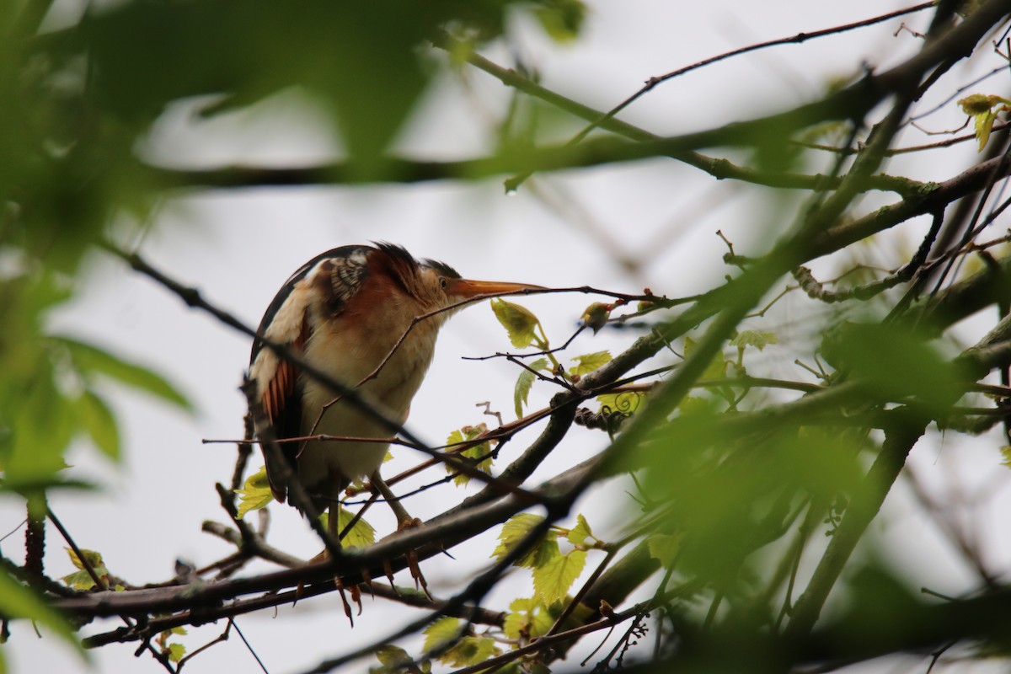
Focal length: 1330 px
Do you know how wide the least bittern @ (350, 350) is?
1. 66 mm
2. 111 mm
2. 111 mm
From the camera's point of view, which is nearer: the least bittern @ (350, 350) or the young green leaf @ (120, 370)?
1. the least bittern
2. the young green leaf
2. the young green leaf
